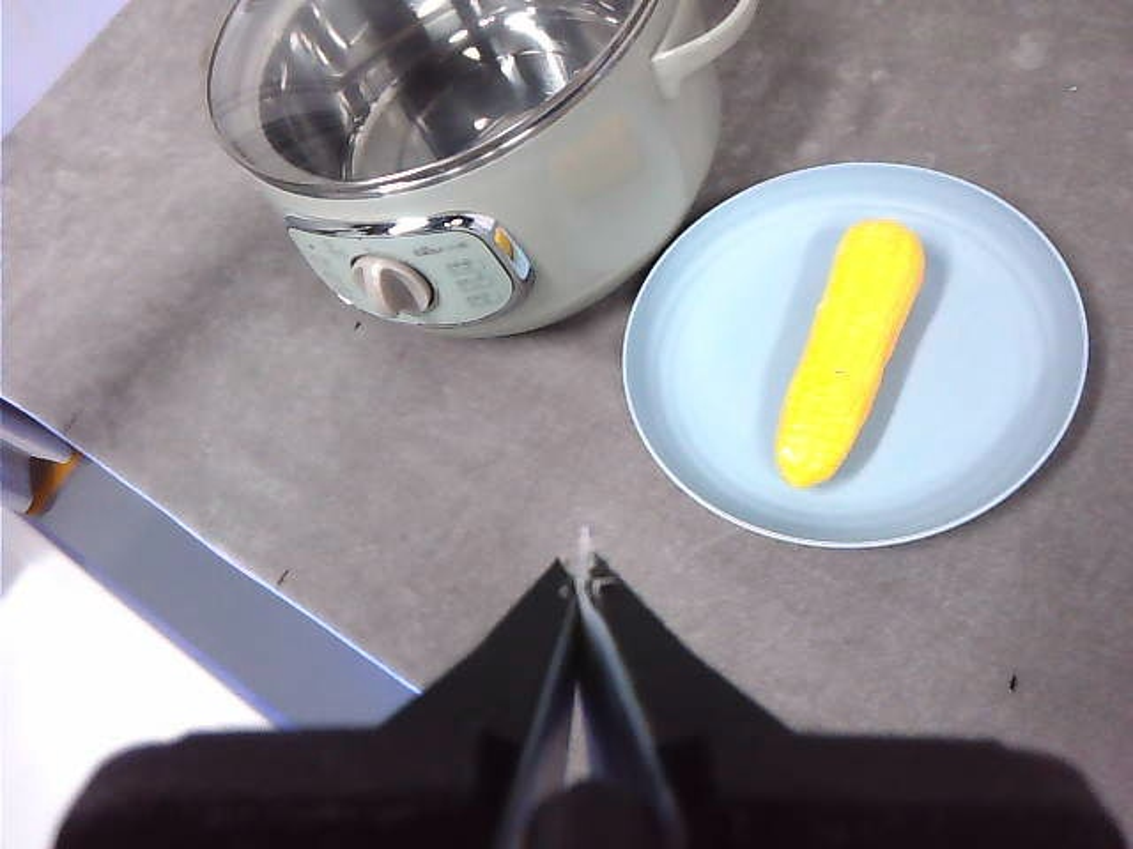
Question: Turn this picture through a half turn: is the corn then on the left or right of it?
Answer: Left

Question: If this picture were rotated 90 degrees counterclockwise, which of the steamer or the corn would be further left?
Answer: The steamer

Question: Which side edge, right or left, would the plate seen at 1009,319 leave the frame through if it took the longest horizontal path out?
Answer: Left

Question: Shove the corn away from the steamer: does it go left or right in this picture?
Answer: Right

